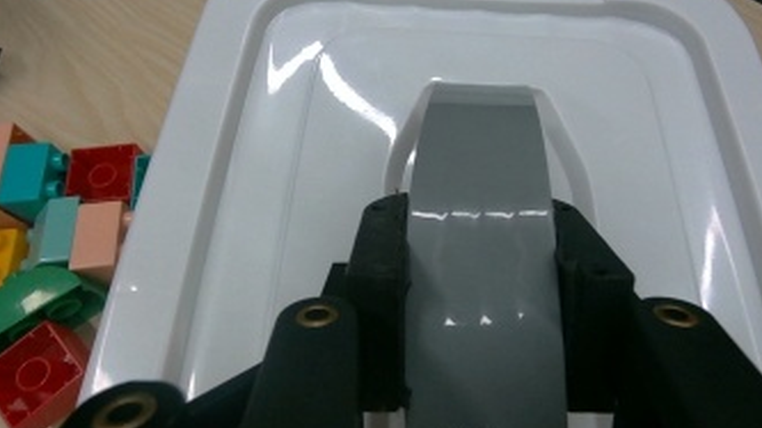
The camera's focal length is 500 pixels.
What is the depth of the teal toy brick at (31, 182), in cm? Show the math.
Actual size ≈ 3.7 cm
Endpoints: (22, 219), (42, 143)
Size in pixels = √((42 - 22)² + (219 - 143)²) = 79 px
Depth = focal length · actual size / size in pixels = 500 · 3.7 / 79 = 23.4 cm
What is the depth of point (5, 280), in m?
0.212
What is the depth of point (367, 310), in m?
0.074
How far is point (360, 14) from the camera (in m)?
0.167
